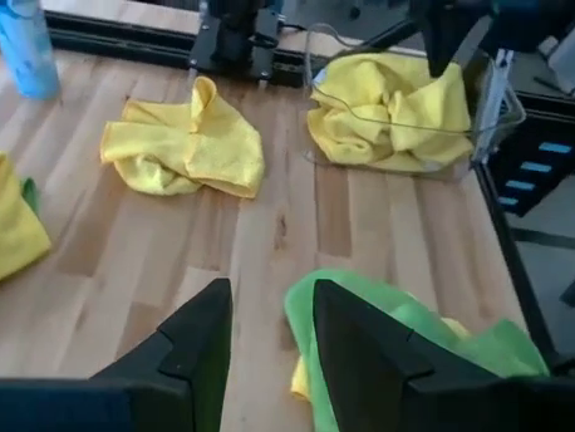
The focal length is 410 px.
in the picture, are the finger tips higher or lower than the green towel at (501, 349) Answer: Higher.
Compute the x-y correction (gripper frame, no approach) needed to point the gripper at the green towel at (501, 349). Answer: Right 23.2 cm / down 17.7 cm.
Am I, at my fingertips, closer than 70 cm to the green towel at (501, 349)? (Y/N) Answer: Y.
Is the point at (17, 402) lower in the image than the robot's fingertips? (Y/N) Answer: Y.
